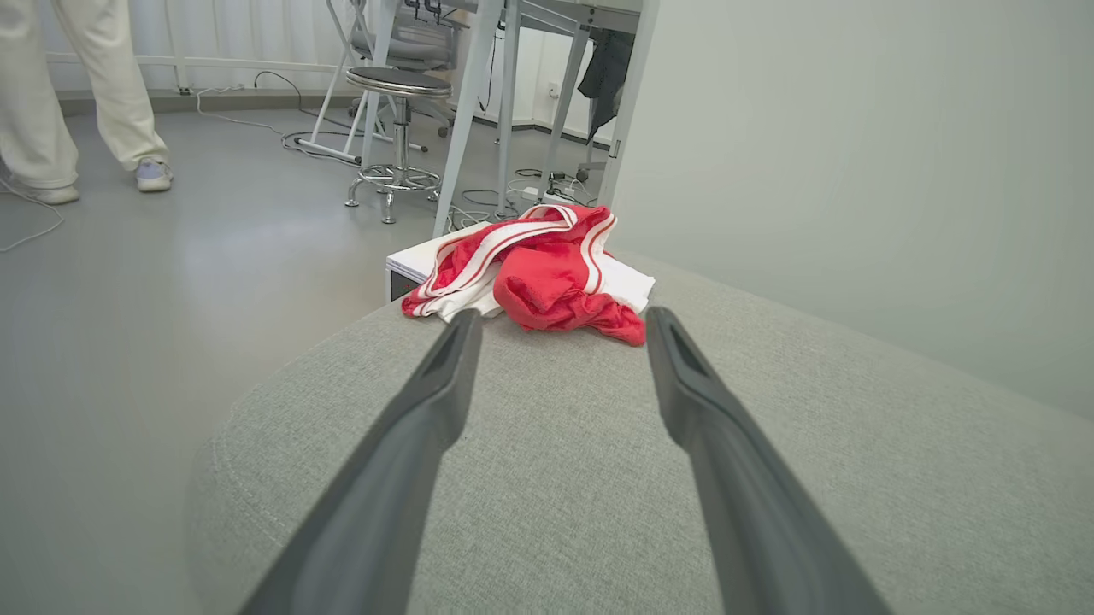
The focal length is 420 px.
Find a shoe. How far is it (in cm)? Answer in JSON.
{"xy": [154, 172], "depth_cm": 128.2}
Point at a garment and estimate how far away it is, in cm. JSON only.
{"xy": [530, 267], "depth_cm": 34.7}
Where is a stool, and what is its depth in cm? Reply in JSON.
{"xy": [400, 84], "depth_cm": 122.1}
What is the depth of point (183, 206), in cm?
131.4
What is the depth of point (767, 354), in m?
0.388
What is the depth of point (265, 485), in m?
0.248
